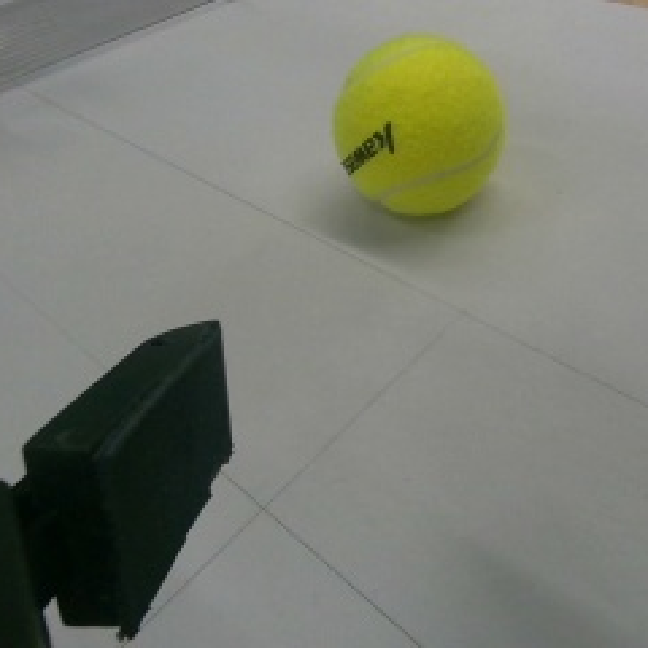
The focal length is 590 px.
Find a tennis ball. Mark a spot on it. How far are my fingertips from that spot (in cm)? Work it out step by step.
Where the fingertips would meet: at (458, 357), depth ≈ 11.2 cm
Tennis ball: at (419, 112), depth ≈ 20.1 cm
Ahead = object depth - fingertip depth = 20.1 - 11.2 = 8.9 cm
Right of the fingertips ≈ -0.6 cm
Down from the fingertips ≈ -7.9 cm
Total distance = sqrt(ahead^2 + right^2 + down^2) = sqrt(8.9^2 + (-0.6)^2 + (-7.9)^2) = 11.9 cm
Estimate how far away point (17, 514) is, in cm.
6.0
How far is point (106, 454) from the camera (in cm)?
6.2
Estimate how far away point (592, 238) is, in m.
0.231
